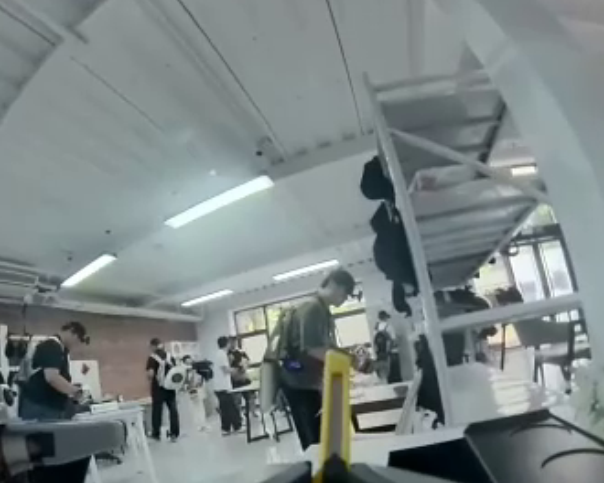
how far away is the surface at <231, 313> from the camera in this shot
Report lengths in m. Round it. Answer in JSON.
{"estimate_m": 4.7}
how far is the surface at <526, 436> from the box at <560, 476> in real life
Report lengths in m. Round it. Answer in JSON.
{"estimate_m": 0.1}
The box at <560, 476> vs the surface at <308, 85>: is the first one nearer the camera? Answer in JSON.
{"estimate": true}
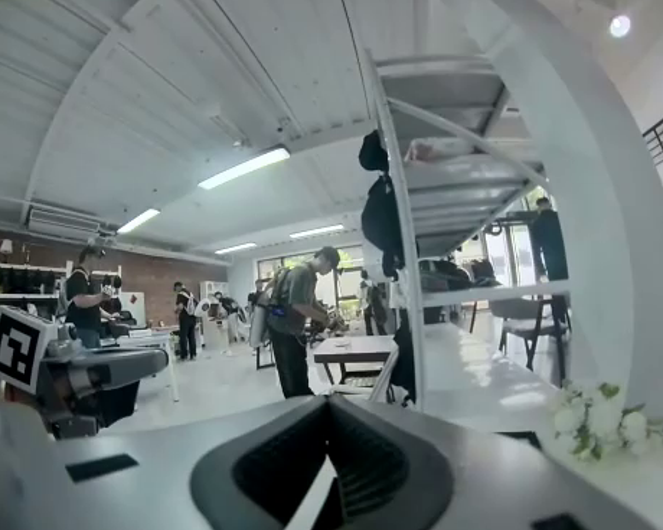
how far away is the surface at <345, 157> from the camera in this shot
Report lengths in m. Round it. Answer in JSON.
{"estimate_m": 2.9}
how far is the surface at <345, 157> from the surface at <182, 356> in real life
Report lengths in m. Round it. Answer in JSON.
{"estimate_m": 4.6}
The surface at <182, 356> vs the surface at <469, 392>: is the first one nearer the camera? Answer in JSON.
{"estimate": false}
